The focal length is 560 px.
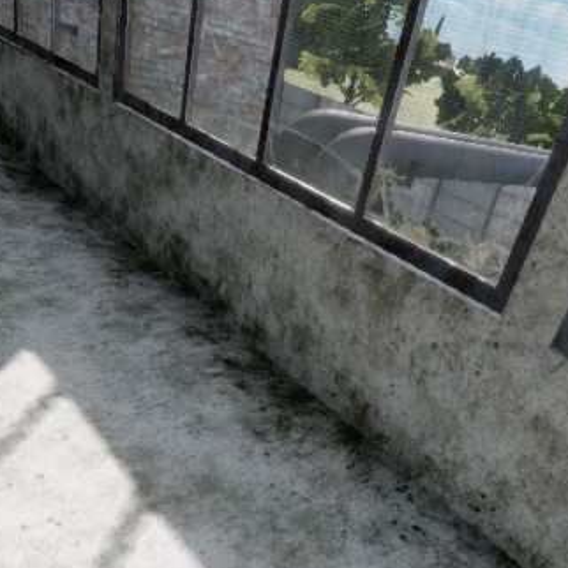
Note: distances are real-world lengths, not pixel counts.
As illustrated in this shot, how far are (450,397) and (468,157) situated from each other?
7396 mm

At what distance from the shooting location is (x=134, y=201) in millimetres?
3897

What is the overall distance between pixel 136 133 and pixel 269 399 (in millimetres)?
2010

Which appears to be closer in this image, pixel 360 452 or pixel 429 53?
pixel 360 452

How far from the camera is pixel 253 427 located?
7.84 ft

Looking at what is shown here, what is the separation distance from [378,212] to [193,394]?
613 centimetres

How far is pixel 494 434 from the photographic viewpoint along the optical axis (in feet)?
6.41

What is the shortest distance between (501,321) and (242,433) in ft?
3.76

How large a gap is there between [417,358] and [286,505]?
77cm

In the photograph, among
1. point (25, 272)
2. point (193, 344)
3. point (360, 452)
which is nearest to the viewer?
point (360, 452)

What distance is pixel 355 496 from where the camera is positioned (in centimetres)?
210

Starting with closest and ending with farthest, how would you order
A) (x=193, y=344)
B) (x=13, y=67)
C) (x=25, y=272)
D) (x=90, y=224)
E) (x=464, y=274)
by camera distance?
(x=464, y=274), (x=193, y=344), (x=25, y=272), (x=90, y=224), (x=13, y=67)

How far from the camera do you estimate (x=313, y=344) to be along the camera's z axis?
2.69 meters

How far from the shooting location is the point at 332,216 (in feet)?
8.39

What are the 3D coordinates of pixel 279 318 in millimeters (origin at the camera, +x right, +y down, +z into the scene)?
(-9, 189, 2871)

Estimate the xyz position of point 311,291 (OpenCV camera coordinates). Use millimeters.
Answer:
(140, 52, 2670)

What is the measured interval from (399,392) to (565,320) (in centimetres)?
77

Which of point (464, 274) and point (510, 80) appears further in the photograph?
point (510, 80)

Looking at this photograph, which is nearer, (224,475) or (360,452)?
(224,475)

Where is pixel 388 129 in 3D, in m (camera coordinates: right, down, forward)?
(0.43, -0.59, 2.30)

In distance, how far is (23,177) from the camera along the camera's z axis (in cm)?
479

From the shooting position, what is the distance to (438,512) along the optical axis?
2087 millimetres

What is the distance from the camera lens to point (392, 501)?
2101mm
